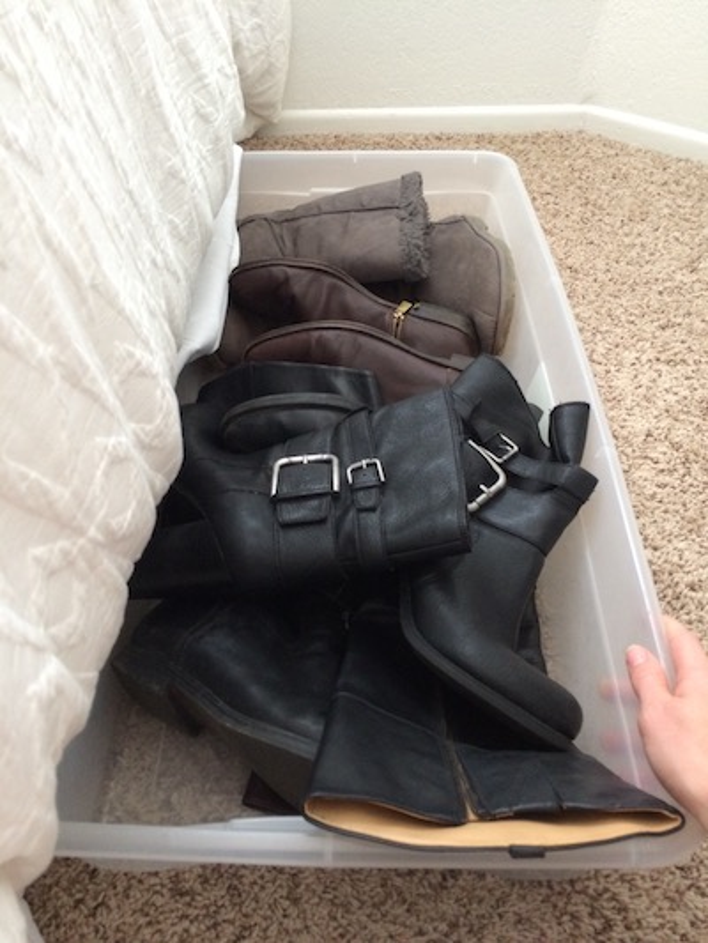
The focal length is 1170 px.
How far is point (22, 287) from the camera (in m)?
0.73
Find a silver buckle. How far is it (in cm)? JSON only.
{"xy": [487, 487], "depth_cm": 103.8}
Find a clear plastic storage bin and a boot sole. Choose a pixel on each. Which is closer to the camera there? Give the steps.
Clear plastic storage bin: at (577, 597), depth ≈ 111.3 cm
Boot sole: at (223, 722), depth ≈ 94.6 cm
Compare the depths: 94.6 < 111.3
Answer: boot sole
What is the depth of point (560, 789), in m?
0.89
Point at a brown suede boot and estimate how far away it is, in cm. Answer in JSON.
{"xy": [349, 232], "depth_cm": 130.1}
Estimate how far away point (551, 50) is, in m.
1.61
